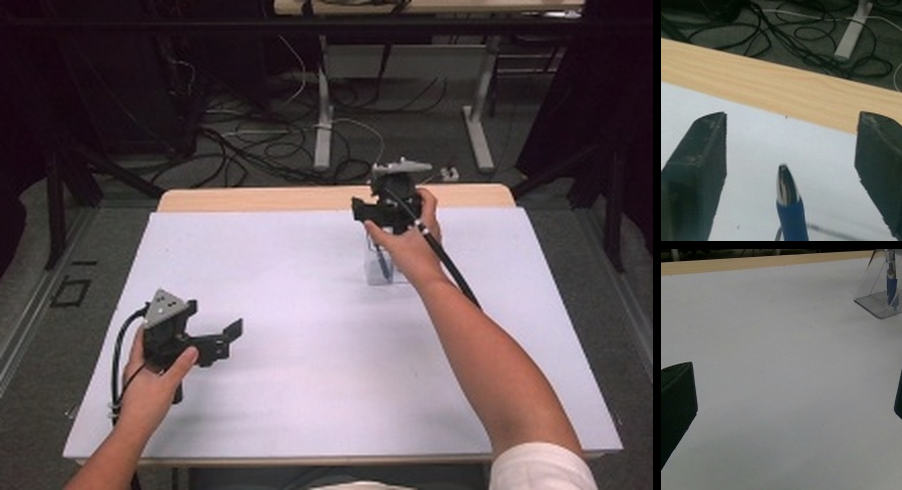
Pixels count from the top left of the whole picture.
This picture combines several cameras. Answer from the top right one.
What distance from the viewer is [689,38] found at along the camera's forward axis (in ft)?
4.950

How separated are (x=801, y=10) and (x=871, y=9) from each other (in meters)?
0.375

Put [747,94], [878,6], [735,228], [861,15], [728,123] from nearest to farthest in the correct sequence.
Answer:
[735,228] < [728,123] < [747,94] < [861,15] < [878,6]

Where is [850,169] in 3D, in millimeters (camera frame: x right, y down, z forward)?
(63, 45, 277)

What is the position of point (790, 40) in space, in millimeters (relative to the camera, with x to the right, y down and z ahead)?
(42, -401, 1490)

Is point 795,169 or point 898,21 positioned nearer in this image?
point 795,169

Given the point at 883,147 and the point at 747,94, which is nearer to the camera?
the point at 883,147

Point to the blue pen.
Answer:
(791,228)

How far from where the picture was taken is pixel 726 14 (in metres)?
1.559

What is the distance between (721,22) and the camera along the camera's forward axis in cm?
159.7

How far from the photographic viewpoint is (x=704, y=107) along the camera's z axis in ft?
1.079

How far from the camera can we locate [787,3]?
171.8cm

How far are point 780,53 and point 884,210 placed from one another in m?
1.382

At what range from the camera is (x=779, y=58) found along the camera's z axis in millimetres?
1403

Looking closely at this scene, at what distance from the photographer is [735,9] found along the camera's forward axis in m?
1.607

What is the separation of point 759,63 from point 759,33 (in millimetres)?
1188

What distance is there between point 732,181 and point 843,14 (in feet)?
5.107

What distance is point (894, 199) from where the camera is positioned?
0.257 feet
